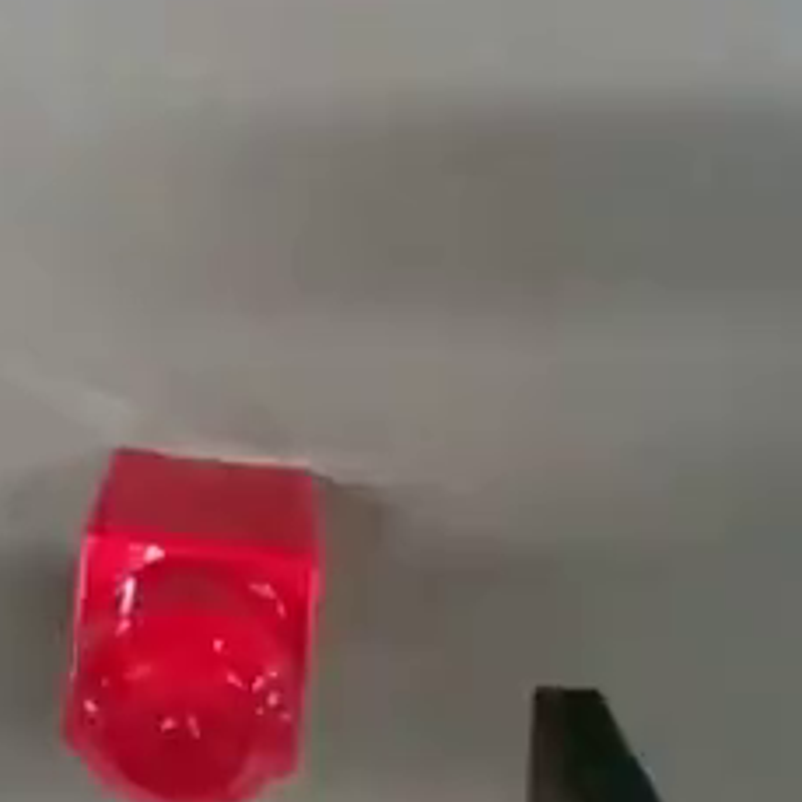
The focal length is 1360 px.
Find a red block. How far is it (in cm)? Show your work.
Position in the image: (197, 625)
Opposite edges: (72, 623), (309, 648)
Apparent size = √((309 − 72)² + (648 − 623)²) = 238 px
True size ≈ 2.9 cm
Depth = focal length × true size / apparent size = 1360 × 2.9 / 238 = 16.6 cm
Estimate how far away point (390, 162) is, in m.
0.195
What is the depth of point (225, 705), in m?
0.161
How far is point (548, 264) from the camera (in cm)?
19.7
